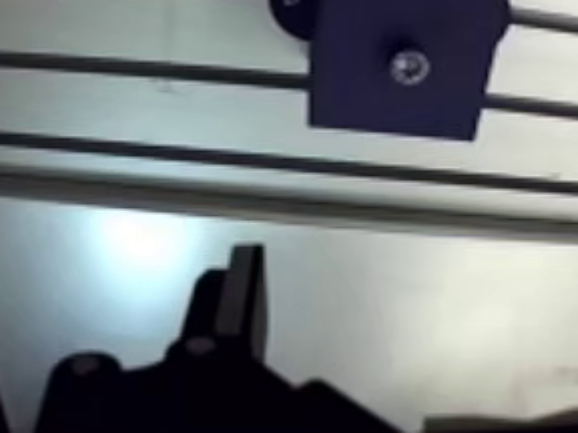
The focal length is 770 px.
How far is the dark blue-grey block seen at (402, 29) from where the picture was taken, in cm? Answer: The depth is 30.3 cm.
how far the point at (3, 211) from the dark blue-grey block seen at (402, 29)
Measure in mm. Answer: About 260 mm.
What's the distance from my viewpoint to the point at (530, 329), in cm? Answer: 48.6 cm or so.
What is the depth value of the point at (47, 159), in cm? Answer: The depth is 42.7 cm.
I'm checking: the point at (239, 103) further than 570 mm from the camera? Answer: No.
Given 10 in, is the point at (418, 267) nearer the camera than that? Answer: No.
